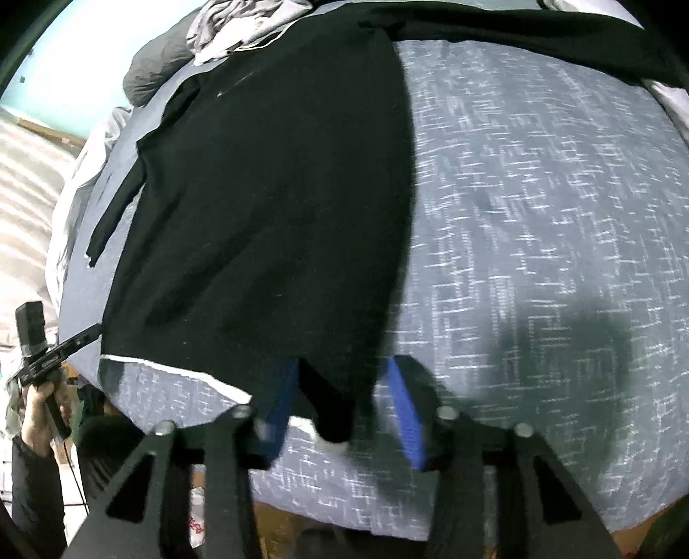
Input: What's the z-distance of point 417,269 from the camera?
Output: 0.13 m
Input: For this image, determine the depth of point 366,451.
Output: 0.11 m
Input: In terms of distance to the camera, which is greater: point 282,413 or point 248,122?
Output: point 248,122
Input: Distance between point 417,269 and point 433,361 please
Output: 0.05 m
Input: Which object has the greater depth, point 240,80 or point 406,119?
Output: point 240,80
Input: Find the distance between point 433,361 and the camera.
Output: 0.11 m
